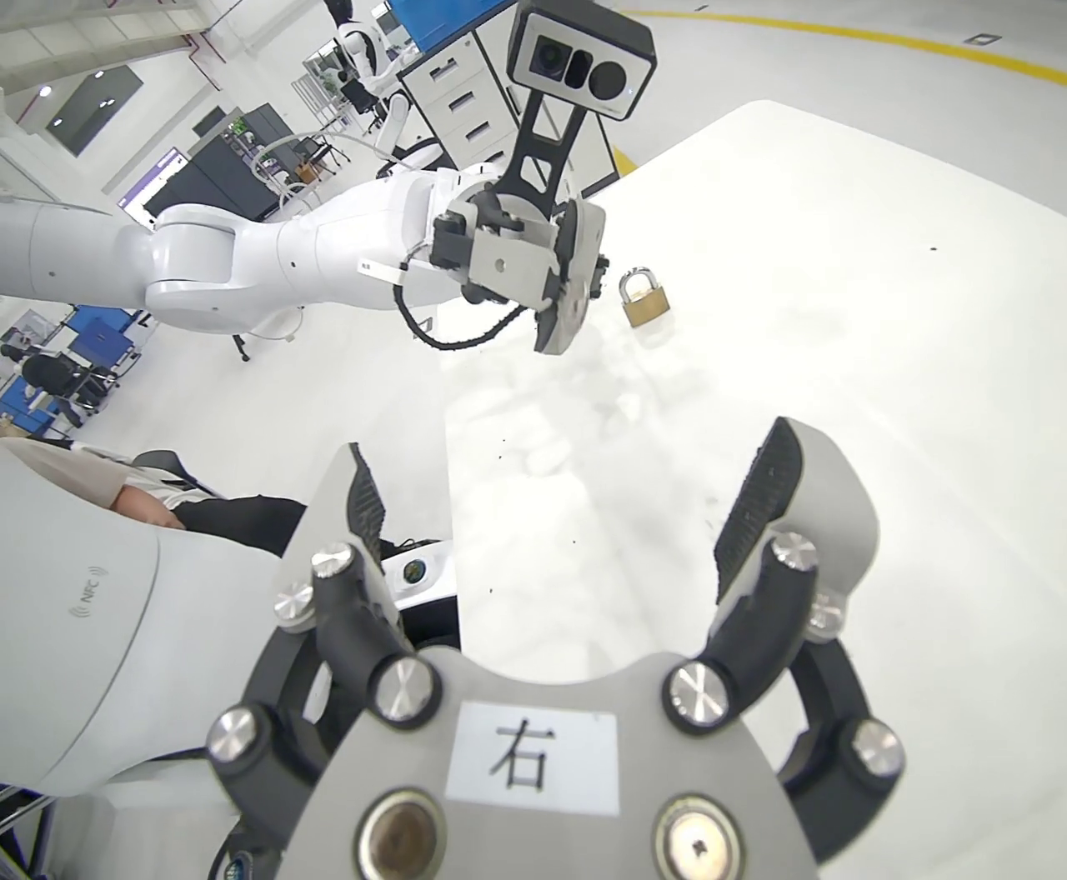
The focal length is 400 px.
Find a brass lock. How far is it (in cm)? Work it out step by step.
Pixel: (645, 297)
Edge pixels: (630, 270), (653, 320)
Size in pixels = sqrt((653 - 630)^2 + (320 - 270)^2) = 55 px
True size ≈ 5.6 cm
Distance = focal length * true size / size in pixels = 400 * 5.6 / 55 = 40.7 cm
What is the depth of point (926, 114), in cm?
142.9
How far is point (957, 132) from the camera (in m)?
1.309
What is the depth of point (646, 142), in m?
2.335
